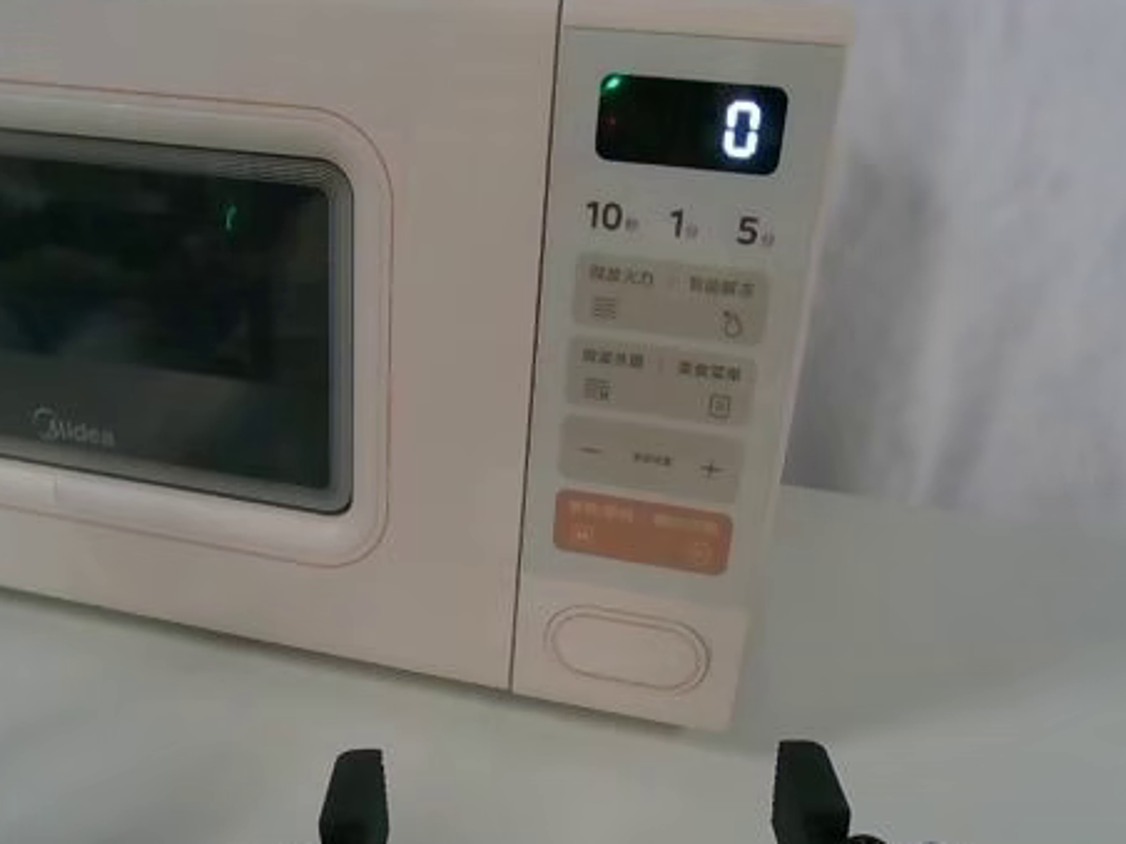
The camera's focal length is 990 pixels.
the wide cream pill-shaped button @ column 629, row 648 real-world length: 2.3 in
